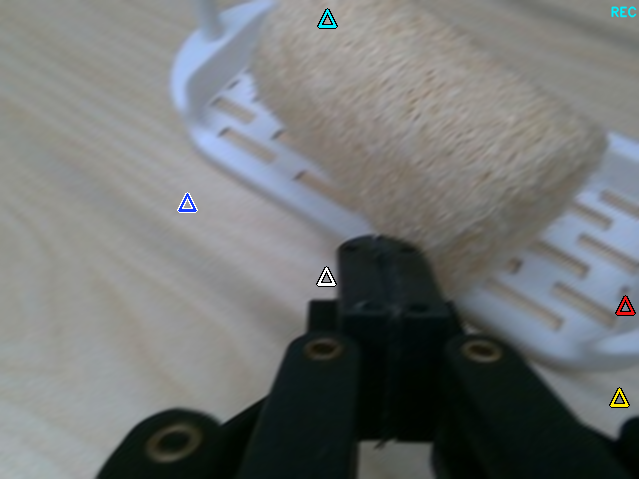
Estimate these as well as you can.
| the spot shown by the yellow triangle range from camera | 4.4 inches. |
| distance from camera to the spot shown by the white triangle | 5.2 inches. |
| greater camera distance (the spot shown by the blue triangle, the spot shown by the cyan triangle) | The spot shown by the blue triangle. |
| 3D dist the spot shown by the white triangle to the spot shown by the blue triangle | 2.0 inches. |
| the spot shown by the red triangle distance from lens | 4.7 inches. |
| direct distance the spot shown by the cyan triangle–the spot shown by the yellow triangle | 4.5 inches. |
